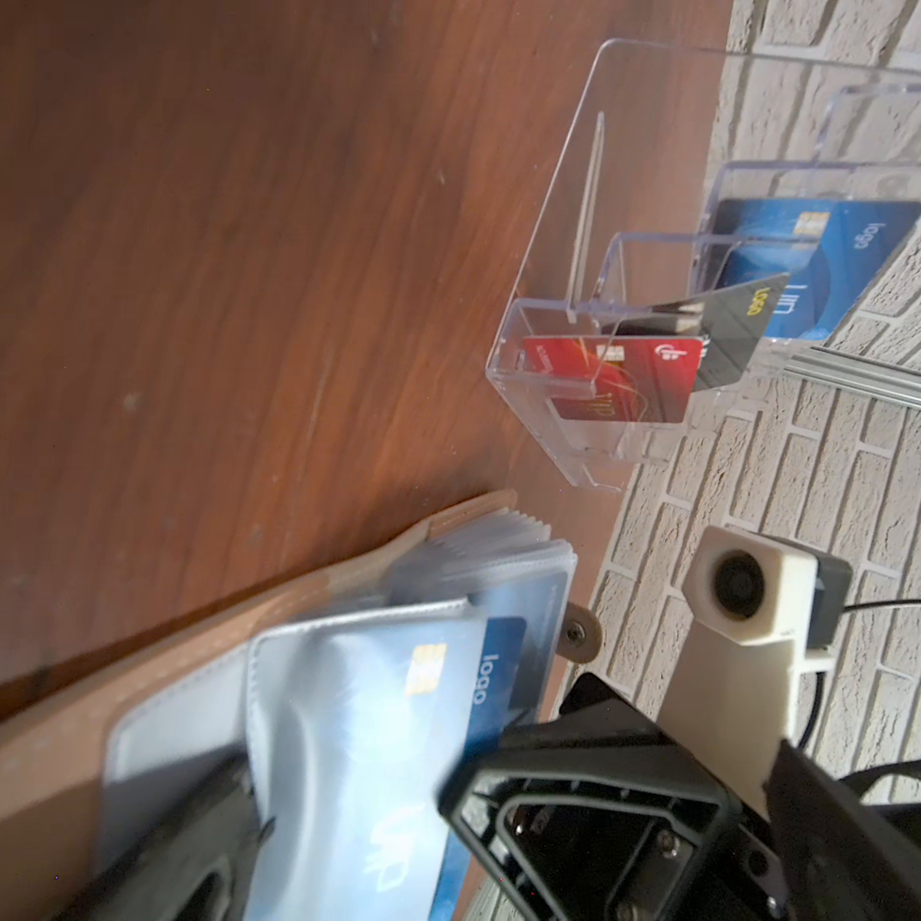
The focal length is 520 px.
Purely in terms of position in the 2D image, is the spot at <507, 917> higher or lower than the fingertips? Lower
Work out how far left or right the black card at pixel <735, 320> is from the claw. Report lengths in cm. Right: 7.1 cm
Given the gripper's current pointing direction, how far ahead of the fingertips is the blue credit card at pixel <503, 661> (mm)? Around 44 mm
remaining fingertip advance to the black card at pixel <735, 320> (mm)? Around 109 mm
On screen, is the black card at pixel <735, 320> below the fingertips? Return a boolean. False
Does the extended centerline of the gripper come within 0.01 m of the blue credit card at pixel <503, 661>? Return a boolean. False
